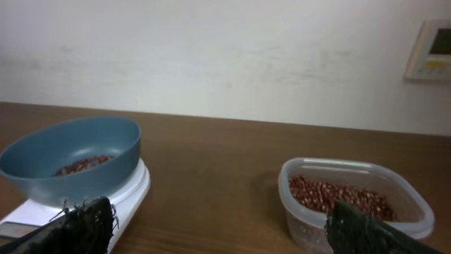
Left/right offset of the bowl @ (70, 144) with respect to the end effector?
Answer:
left: 25.2 centimeters
Left/right offset of the scale @ (130, 194) with respect to the end effector?
Answer:
left: 13.5 centimeters
If the hand keeps moving straight where it points, how far until the fingertips are level with the scale @ (130, 194)?
Answer:
about 18.5 centimeters
